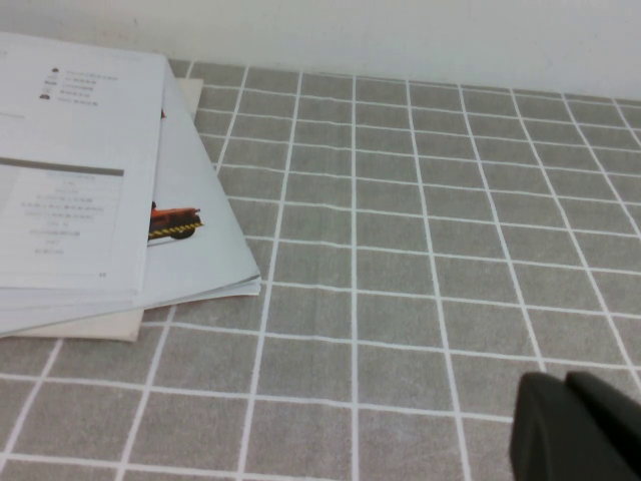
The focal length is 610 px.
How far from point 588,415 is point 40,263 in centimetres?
30.1

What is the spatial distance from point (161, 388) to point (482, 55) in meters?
0.440

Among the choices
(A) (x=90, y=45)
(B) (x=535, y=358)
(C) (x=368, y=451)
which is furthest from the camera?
(A) (x=90, y=45)

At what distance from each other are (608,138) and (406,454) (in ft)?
1.238

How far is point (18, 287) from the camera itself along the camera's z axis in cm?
31.4

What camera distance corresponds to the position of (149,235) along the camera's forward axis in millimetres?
359

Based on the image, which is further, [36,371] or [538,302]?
[538,302]

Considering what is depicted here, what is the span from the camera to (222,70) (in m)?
0.560

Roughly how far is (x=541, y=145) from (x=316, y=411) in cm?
33.2

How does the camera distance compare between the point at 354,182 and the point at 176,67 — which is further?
the point at 176,67

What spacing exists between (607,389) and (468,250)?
0.955 ft

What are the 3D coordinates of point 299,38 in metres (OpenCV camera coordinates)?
(-0.017, -0.199, 0.563)

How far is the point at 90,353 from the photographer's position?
0.300 m

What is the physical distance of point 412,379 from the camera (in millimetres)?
307

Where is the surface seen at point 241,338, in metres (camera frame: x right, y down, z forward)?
(-0.040, 0.044, 0.316)

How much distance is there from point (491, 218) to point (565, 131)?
0.543 ft

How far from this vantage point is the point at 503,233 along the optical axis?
1.341 feet

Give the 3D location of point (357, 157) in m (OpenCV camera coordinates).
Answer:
(0.030, -0.074, 0.469)

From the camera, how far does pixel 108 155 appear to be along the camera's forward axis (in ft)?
1.346

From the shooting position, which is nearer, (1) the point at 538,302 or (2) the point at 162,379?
(2) the point at 162,379

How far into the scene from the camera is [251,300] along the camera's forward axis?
13.33 inches

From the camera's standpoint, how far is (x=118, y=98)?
46.9 cm

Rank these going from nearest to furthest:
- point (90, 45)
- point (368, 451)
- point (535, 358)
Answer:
point (368, 451), point (535, 358), point (90, 45)
